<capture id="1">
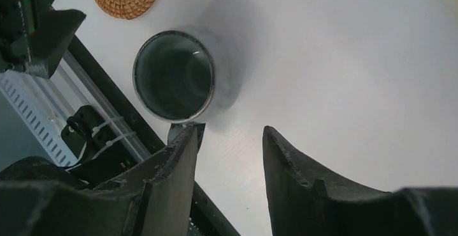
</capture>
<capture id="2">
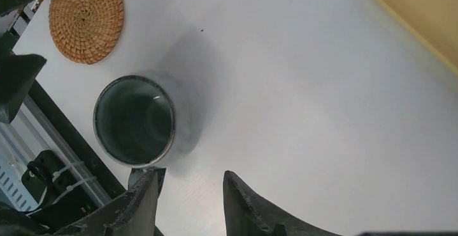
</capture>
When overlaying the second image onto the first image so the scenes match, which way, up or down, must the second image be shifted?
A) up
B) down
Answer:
A)
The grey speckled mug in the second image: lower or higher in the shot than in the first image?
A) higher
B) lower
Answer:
B)
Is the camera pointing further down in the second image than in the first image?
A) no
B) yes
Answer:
A)
